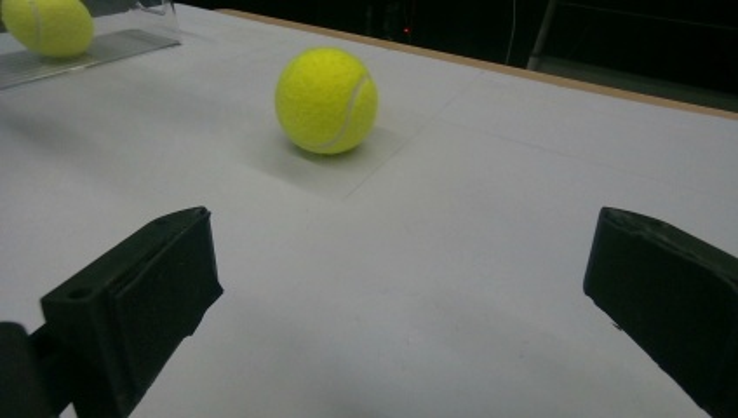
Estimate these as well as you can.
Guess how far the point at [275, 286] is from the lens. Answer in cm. 16.7 centimeters.
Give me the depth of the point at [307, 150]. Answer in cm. It's 25.9 centimeters away.
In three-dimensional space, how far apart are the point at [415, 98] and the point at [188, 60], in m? approx 0.243 meters
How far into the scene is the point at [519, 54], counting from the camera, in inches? Roughly 57.6 inches from the viewpoint.
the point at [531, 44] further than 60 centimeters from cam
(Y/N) Y
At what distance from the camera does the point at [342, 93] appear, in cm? Roughly 21.5 centimeters.
